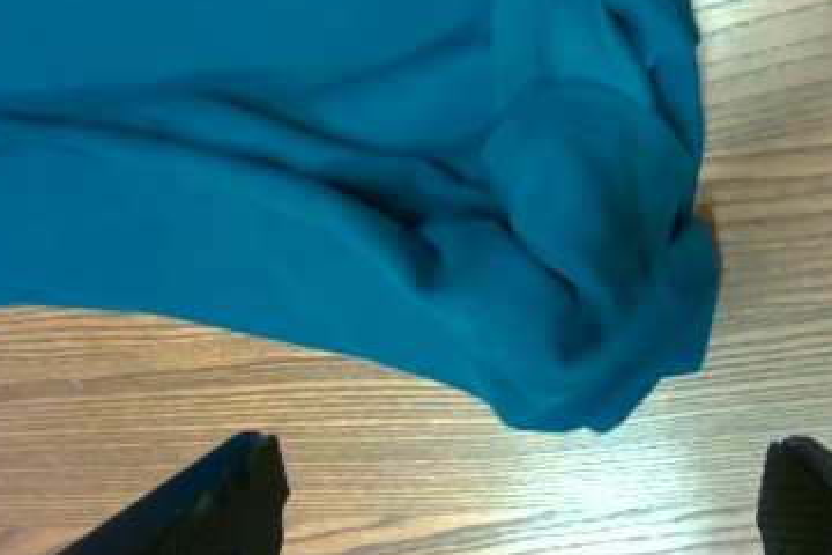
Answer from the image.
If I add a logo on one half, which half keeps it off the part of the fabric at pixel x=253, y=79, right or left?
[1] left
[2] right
2

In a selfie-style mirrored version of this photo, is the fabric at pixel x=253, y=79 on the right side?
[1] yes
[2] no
1

